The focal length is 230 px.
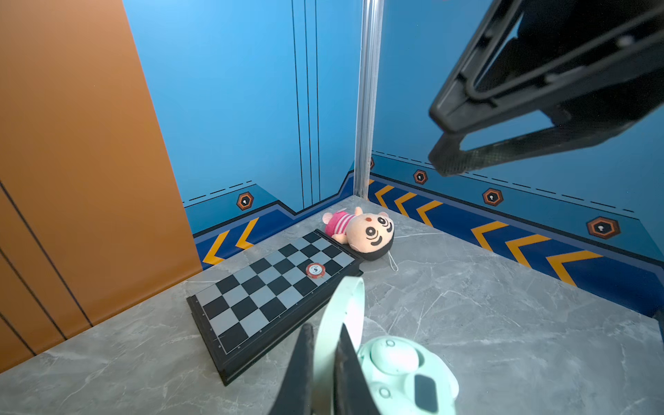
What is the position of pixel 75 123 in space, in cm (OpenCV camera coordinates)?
(-37.2, -11.2, 34.9)

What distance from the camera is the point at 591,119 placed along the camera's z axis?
10.8cm

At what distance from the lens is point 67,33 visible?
319 mm

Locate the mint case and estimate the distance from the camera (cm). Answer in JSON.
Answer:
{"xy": [403, 370], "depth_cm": 10.3}

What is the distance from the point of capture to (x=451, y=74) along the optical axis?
0.290ft

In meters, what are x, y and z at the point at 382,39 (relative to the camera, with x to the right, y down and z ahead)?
(0.177, -0.459, 0.700)

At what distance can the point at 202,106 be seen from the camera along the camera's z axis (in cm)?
46.3

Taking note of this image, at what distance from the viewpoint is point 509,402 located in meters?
0.317

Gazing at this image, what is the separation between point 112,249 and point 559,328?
81.3 centimetres

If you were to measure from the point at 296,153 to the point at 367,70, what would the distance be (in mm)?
339

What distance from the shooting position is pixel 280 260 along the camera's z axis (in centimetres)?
50.6

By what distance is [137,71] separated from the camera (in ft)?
1.246

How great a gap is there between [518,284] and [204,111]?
0.736 metres

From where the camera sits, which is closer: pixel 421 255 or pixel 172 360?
pixel 172 360

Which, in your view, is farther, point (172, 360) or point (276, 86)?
point (276, 86)

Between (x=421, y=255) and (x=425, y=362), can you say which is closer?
(x=425, y=362)

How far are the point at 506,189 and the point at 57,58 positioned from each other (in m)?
0.883

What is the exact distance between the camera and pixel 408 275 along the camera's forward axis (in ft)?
1.701
